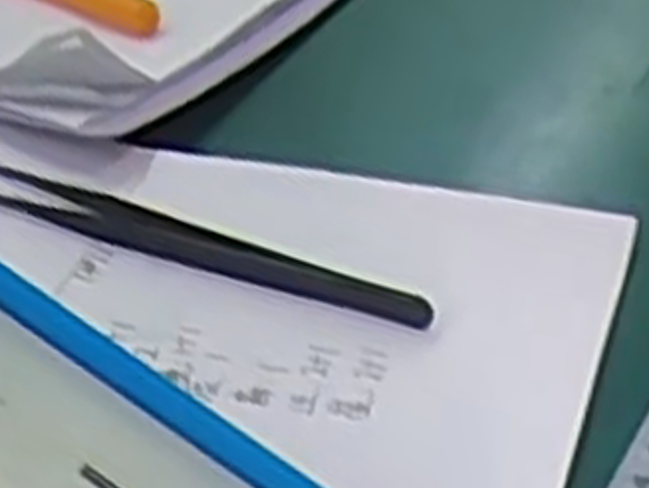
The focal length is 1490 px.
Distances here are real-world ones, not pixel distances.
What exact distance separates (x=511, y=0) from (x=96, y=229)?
167mm

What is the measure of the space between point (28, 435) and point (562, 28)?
24.8 centimetres

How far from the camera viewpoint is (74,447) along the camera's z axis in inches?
9.04

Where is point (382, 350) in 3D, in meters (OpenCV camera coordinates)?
(0.012, 0.022, 0.309)

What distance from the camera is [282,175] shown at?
362mm

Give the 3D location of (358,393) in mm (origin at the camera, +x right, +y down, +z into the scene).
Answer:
(7, 30, 299)

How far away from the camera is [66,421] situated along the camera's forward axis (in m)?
0.234

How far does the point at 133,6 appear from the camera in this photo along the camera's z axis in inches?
16.75

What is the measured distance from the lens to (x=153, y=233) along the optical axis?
0.340 metres

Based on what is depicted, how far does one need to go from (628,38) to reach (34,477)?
0.863ft

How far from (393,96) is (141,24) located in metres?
0.075

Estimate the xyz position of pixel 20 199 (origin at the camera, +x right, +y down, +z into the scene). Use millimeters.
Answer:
(-72, -11, 357)

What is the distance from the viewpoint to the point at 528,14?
443 millimetres

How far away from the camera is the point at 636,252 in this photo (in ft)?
1.104

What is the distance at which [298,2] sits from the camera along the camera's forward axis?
0.443 metres

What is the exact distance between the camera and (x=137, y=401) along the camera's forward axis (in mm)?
241
